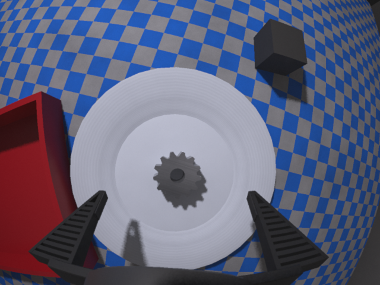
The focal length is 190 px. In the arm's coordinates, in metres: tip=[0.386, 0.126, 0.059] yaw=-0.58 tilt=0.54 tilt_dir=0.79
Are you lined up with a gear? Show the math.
Gear: pixel (180, 183)
Going straight down, the gripper lands at: (173, 188)
Offset right in the picture ≈ 0.007 m
Offset up in the picture ≈ 0.004 m
Picture right, in the arm's axes = (cos(yaw), sin(yaw)) = (cos(-0.58), sin(-0.58)) = (0.836, -0.548)
Picture up, in the arm's axes = (-sin(yaw), cos(yaw)) = (0.548, 0.836)
Move = offset right · picture right + offset up · picture up = 0.007 · (0.836, -0.548) + 0.004 · (0.548, 0.836) = (0.008, 0.000) m
Goal = tip + move = (0.386, 0.126) + (0.008, 0.000) = (0.394, 0.126) m
Length of the move = √(0.008² + 0.000²) = 0.008 m
Lined up (within 0.02 m)? 0.008 < 0.02, so yes
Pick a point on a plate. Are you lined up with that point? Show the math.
Plate: pixel (155, 131)
Going straight down, the gripper lands at: (173, 188)
Offset right in the picture ≈ -0.015 m
Offset up in the picture ≈ 0.051 m
Picture right, in the arm's axes = (cos(yaw), sin(yaw)) = (cos(-0.58), sin(-0.58)) = (0.836, -0.548)
Picture up, in the arm's axes = (-sin(yaw), cos(yaw)) = (0.548, 0.836)
Move = offset right · picture right + offset up · picture up = -0.015 · (0.836, -0.548) + 0.051 · (0.548, 0.836) = (0.015, 0.051) m
Goal = tip + move = (0.386, 0.126) + (0.015, 0.051) = (0.401, 0.177) m
Length of the move = √(0.015² + 0.051²) = 0.053 m
Lined up (within 0.02 m)? 0.053 ≥ 0.02, so no
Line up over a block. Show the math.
Block: pixel (279, 48)
Going straight down, the gripper lands at: (173, 188)
Offset right in the picture ≈ 0.100 m
Offset up in the picture ≈ 0.130 m
Picture right, in the arm's axes = (cos(yaw), sin(yaw)) = (cos(-0.58), sin(-0.58)) = (0.836, -0.548)
Picture up, in the arm's axes = (-sin(yaw), cos(yaw)) = (0.548, 0.836)
Move = offset right · picture right + offset up · picture up = 0.100 · (0.836, -0.548) + 0.130 · (0.548, 0.836) = (0.155, 0.054) m
Goal = tip + move = (0.386, 0.126) + (0.155, 0.054) = (0.541, 0.180) m
Length of the move = √(0.155² + 0.054²) = 0.164 m
Lined up before the move (within 0.02 m)? 0.164 ≥ 0.02, so no
